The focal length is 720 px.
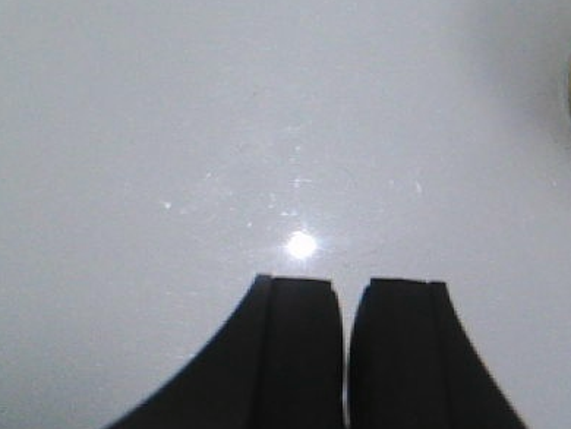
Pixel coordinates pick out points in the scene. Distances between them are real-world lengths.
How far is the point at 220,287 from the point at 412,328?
279mm

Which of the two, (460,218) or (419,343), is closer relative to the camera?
(419,343)

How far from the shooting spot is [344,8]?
499 mm

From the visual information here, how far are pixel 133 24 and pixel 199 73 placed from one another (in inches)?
2.75

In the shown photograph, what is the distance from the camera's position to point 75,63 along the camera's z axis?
478 mm

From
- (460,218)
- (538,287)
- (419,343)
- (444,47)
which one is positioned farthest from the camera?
(444,47)

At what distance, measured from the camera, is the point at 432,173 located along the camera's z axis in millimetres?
412

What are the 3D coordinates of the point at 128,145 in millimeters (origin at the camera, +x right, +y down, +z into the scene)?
(-93, -41, 435)

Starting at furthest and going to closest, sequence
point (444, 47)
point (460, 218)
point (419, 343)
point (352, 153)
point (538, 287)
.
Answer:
point (444, 47), point (352, 153), point (460, 218), point (538, 287), point (419, 343)

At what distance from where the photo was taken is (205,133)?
1.434 feet

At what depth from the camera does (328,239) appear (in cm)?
39.0

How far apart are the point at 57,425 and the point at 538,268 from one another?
0.246 m

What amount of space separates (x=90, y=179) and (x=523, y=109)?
26.4 centimetres

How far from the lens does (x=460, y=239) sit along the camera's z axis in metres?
0.386

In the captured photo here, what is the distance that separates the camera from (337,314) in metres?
0.108

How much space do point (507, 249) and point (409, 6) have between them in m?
0.205

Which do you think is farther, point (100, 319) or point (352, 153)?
point (352, 153)

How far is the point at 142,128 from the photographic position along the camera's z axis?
442 millimetres

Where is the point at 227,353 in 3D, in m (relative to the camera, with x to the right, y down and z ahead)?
(-0.007, 0.018, 0.094)

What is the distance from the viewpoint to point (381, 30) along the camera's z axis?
0.484 meters

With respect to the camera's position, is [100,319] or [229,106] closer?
[100,319]

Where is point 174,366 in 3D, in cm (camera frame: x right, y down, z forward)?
(-5.2, 7.2, 35.2)
